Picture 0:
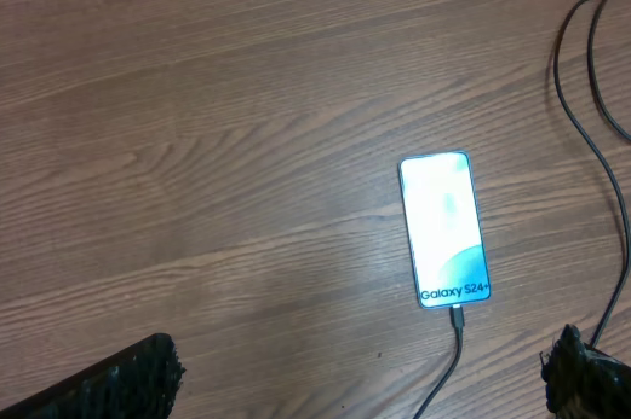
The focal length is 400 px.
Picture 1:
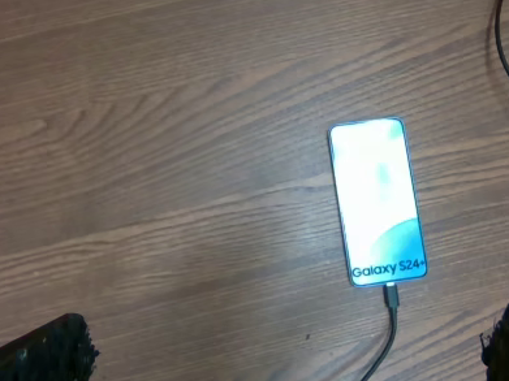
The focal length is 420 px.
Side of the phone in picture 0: right.
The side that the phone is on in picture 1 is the right.
